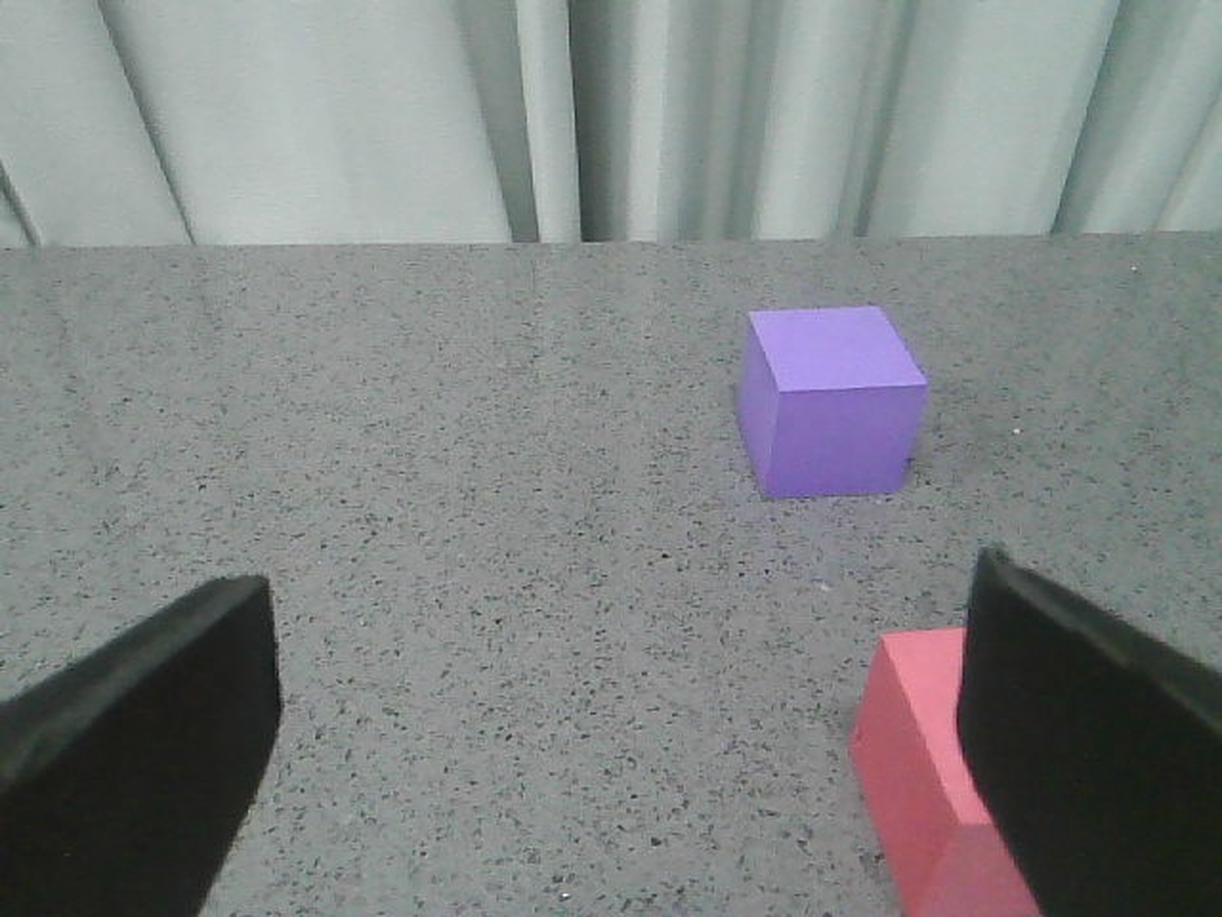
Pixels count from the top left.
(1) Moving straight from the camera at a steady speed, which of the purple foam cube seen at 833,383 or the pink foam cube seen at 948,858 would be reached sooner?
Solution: the pink foam cube
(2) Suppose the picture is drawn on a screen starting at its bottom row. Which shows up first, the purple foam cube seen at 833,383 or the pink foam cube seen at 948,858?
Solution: the pink foam cube
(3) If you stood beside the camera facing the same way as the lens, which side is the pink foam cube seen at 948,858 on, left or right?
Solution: right
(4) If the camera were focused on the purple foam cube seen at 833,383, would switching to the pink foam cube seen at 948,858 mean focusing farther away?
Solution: no
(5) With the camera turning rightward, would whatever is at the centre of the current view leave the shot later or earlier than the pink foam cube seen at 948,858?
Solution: earlier
